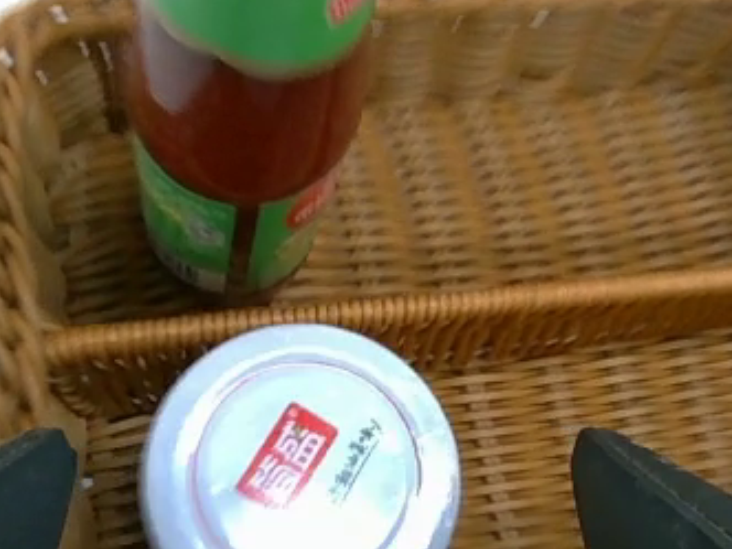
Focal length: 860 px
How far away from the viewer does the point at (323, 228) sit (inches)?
11.3

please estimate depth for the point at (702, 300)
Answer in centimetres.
25.2

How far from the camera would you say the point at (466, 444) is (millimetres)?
272

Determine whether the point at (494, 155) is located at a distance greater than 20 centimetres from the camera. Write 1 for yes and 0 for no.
1

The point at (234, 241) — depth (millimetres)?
214

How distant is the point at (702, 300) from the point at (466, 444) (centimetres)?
8.3

